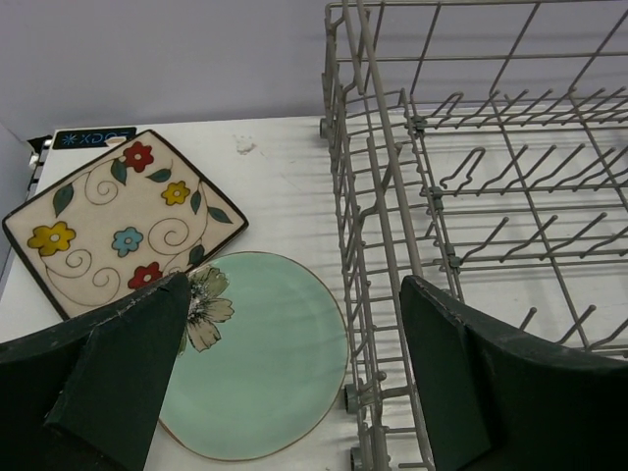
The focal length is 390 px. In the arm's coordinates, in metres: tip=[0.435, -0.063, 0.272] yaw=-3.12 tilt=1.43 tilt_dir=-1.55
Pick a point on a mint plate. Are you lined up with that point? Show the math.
Mint plate: at (255, 353)
Going straight down, the gripper lands at: (294, 393)
Gap right in the image ≈ -0.039 m
Gap up in the image ≈ 0.037 m
Image right, in the arm's axes = (cos(yaw), sin(yaw)) = (cos(-3.12), sin(-3.12)) = (-1.000, -0.022)
Image up, in the arm's axes = (-sin(yaw), cos(yaw)) = (0.022, -1.000)
Move = gap right * image right + gap up * image up = -0.039 * (-1.000, -0.022) + 0.037 * (0.022, -1.000) = (0.040, -0.036) m
New position = tip + move = (0.435, -0.063) + (0.040, -0.036) = (0.475, -0.099) m
Distance to move = sqrt(0.040^2 + (-0.036)^2) = 0.054 m
Lined up (within 0.02 m)? 0.054 >= 0.02, so no
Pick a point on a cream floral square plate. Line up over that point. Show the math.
Cream floral square plate: at (118, 216)
Going straight down, the gripper lands at: (294, 393)
Gap right in the image ≈ -0.215 m
Gap up in the image ≈ 0.194 m
Image right, in the arm's axes = (cos(yaw), sin(yaw)) = (cos(-3.12), sin(-3.12)) = (-1.000, -0.022)
Image up, in the arm's axes = (-sin(yaw), cos(yaw)) = (0.022, -1.000)
Move = gap right * image right + gap up * image up = -0.215 * (-1.000, -0.022) + 0.194 * (0.022, -1.000) = (0.219, -0.189) m
New position = tip + move = (0.435, -0.063) + (0.219, -0.189) = (0.654, -0.252) m
Distance to move = sqrt(0.219^2 + (-0.189)^2) = 0.289 m
Lined up before moving (within 0.02 m)? 0.289 >= 0.02, so no
